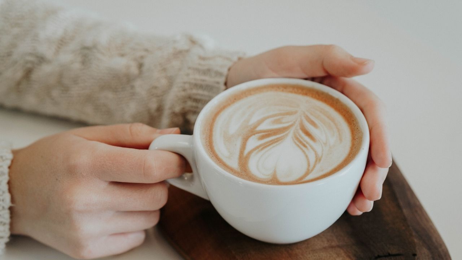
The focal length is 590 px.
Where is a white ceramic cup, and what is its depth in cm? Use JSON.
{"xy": [267, 198], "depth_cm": 33.5}
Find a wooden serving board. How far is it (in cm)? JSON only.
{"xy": [334, 242], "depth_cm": 37.9}
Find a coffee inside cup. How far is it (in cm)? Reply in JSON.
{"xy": [281, 133], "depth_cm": 38.1}
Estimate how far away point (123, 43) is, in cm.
51.2
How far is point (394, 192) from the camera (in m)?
0.407
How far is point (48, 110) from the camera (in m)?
0.514
